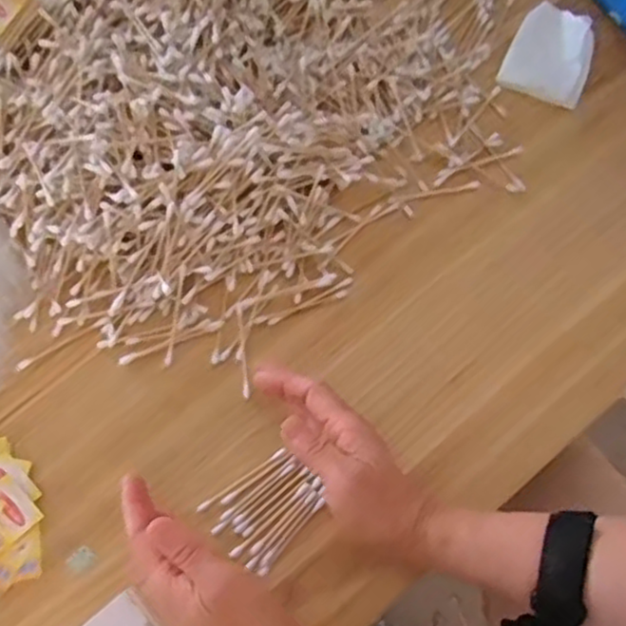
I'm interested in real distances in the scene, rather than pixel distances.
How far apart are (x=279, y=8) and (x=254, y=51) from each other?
50 mm

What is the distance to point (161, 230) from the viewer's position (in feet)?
1.680

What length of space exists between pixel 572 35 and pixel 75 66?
1.230 ft

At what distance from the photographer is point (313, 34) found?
0.599 meters

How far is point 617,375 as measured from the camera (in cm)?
50.6

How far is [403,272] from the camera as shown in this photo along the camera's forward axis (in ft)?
1.762

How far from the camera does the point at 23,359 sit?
1.611 feet

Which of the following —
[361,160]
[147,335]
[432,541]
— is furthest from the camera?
[361,160]

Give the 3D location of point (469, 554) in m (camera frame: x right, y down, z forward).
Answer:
(0.087, 0.135, 0.375)

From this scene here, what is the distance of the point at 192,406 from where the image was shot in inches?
19.23

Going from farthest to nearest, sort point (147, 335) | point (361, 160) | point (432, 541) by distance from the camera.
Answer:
1. point (361, 160)
2. point (147, 335)
3. point (432, 541)

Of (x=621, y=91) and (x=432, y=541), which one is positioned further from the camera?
(x=621, y=91)

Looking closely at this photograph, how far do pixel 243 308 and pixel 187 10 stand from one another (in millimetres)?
226

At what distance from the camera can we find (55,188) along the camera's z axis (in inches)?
20.42

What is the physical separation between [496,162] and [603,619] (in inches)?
13.50

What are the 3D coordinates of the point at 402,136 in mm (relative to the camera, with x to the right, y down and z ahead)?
(67, -127, 568)

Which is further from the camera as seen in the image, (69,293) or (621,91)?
(621,91)

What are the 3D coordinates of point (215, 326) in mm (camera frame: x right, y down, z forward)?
(-70, 14, 508)

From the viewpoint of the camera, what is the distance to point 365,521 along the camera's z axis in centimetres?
38.7

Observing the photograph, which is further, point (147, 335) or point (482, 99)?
point (482, 99)

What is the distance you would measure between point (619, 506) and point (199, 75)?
17.10 inches

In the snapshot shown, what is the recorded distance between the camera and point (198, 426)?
0.484m

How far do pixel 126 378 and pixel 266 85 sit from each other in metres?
0.248
